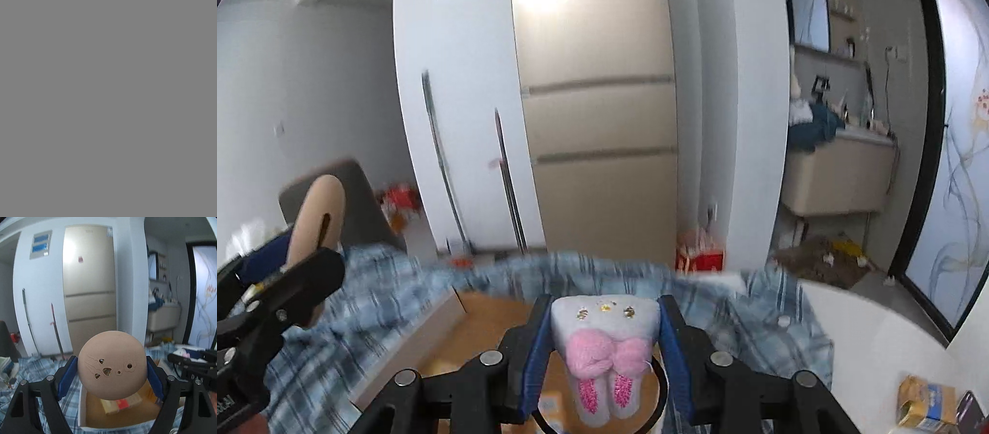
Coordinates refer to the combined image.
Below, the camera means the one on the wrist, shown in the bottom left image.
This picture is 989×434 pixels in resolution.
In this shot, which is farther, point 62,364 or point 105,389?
point 62,364

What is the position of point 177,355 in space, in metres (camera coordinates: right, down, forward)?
(0.124, 0.054, 0.147)

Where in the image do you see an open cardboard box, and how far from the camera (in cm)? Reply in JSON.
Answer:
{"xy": [84, 414], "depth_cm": 15.1}

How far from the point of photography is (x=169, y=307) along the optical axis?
136.8 cm

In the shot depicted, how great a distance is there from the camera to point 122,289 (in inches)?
55.45

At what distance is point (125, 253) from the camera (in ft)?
3.70

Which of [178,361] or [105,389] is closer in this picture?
[105,389]

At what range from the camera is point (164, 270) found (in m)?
1.65

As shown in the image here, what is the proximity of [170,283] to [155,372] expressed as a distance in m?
2.33

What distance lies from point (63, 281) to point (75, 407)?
3.151 ft

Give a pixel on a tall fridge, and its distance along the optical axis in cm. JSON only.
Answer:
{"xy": [89, 292], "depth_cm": 94.4}

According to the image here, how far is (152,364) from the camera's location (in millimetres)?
92

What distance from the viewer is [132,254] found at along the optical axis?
1.02 metres

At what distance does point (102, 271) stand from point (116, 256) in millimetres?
766

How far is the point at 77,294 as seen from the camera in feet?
3.00

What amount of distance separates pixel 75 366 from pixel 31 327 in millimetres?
1635

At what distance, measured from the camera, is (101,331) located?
1.10 meters

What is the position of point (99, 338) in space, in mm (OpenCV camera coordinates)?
(-10, 15, 118)

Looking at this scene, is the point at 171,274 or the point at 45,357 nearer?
the point at 45,357
